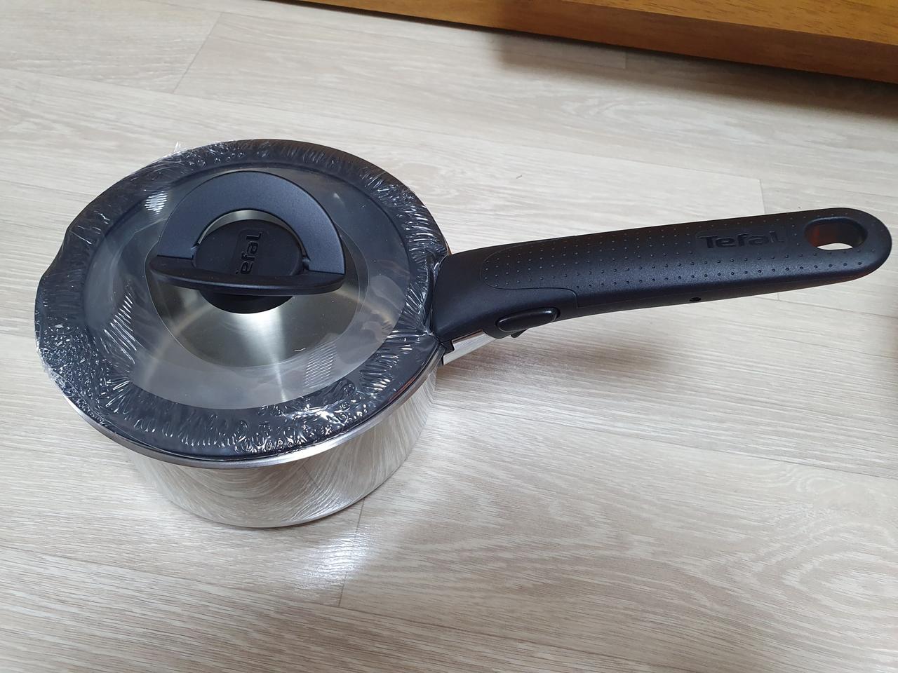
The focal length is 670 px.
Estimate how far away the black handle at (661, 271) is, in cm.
28.7
